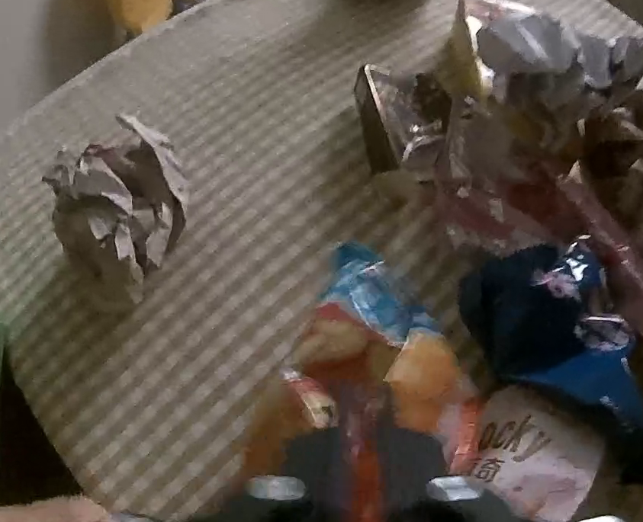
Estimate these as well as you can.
- Using depth, how far is the surface at <166, 504> from the surface at <508, 96>? Report lengths in millimeters.
- Around 223 millimeters.
- In this photo, does the surface at <232, 282> lie less than 300 millimeters from the point the shot was taken from? Return a boolean.
- True
- Estimate the depth separation of the surface at <192, 353> relative to the surface at <512, 363>. Report lengths in millimeters.
- Around 36 millimeters.
